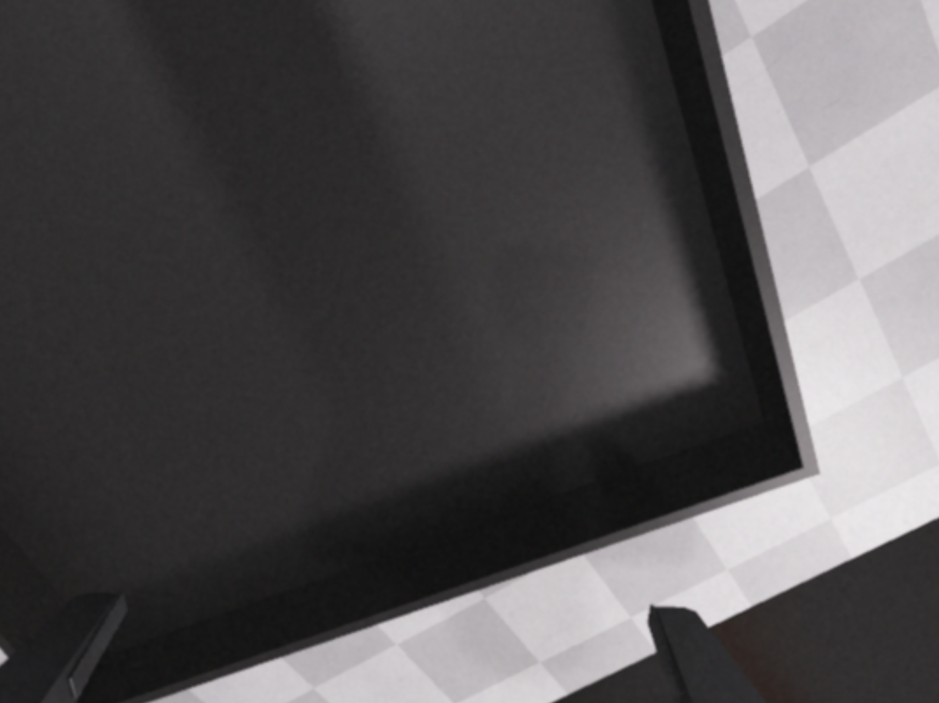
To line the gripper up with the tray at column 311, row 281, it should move 4.0 centimetres to the left and 0.7 centimetres up.
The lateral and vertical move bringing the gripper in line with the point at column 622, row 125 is 6.4 centimetres to the right and 5.9 centimetres up.
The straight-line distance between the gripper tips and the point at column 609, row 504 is 17.0 centimetres.
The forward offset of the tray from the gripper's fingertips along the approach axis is 14.7 centimetres.
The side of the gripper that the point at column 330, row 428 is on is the left.
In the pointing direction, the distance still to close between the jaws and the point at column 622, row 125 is 15.1 centimetres.
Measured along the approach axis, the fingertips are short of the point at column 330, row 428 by 14.7 centimetres.
